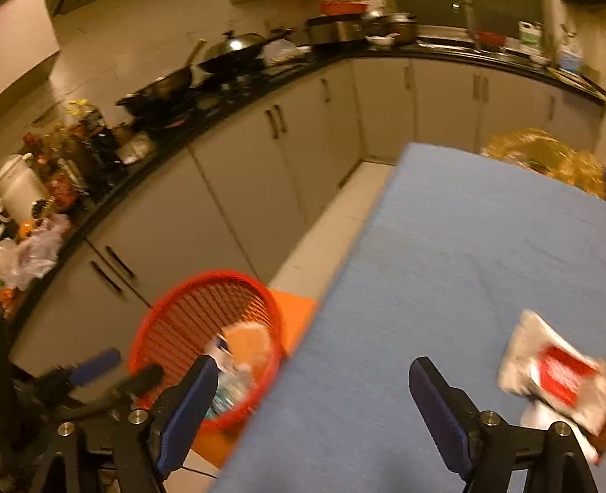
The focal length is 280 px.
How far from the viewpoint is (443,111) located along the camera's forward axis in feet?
4.21

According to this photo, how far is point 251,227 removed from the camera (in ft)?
3.53

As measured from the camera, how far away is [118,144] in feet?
2.35

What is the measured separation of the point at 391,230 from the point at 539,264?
0.668 feet

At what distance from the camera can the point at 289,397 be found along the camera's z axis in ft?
0.74

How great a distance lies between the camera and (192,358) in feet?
1.24

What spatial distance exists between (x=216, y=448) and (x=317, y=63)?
144.0 centimetres

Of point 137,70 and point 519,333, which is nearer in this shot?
point 519,333

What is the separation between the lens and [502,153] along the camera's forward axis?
724 mm

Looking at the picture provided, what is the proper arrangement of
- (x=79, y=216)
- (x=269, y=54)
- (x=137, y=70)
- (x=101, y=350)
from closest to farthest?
1. (x=79, y=216)
2. (x=101, y=350)
3. (x=137, y=70)
4. (x=269, y=54)

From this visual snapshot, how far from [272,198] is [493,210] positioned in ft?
3.00

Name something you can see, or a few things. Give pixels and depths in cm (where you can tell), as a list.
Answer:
- crumpled wrapper [561,378]
- blue table [455,249]: 30.0 cm

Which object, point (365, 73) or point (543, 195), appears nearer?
point (543, 195)

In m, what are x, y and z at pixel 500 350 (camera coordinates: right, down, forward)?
(0.189, 0.093, 0.206)

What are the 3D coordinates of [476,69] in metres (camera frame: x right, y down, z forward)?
(0.840, -0.926, 0.999)

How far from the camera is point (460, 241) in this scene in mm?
307

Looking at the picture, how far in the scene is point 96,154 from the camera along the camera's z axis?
65.1 cm

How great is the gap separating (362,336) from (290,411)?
98mm
